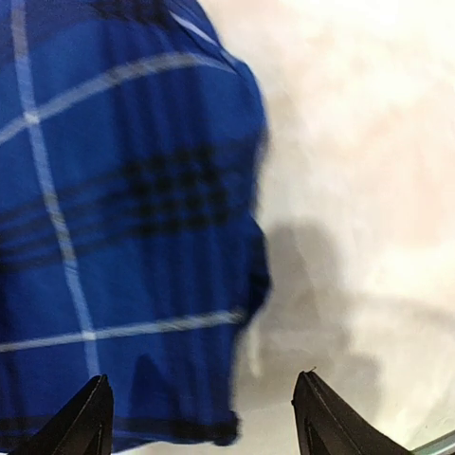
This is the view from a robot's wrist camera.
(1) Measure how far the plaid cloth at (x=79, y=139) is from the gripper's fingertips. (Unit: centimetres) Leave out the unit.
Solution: 11.1
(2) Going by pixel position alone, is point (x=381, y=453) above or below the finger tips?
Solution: below
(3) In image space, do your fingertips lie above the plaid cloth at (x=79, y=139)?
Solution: no
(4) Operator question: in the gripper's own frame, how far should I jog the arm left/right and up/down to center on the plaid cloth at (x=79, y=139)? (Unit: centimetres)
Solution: 5.3 left; 6.6 up
